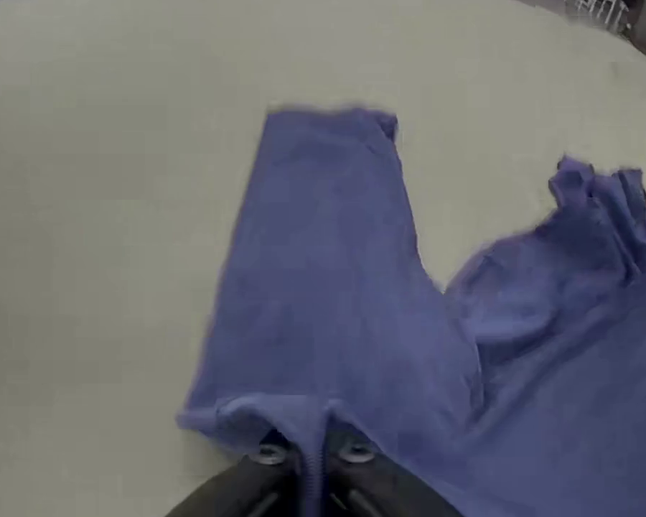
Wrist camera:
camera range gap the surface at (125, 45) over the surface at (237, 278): 23cm
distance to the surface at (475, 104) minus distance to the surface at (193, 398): 25cm
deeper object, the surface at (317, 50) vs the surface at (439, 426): the surface at (317, 50)
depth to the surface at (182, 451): 19cm
